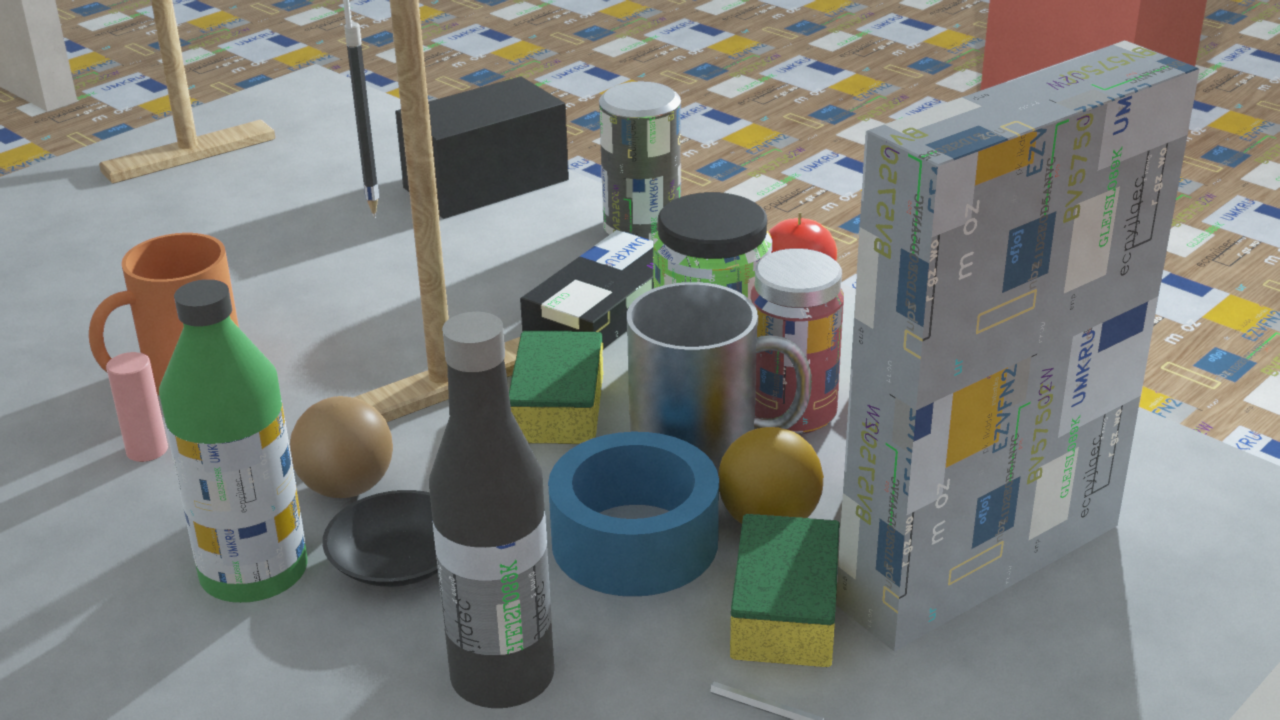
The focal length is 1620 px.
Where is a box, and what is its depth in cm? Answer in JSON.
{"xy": [1003, 330], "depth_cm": 86.1}
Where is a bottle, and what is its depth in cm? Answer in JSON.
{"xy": [231, 453], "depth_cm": 92.5}
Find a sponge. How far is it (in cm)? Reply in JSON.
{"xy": [785, 591], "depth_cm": 92.5}
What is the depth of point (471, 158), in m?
1.390
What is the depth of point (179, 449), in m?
0.931
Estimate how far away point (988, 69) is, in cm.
312.2
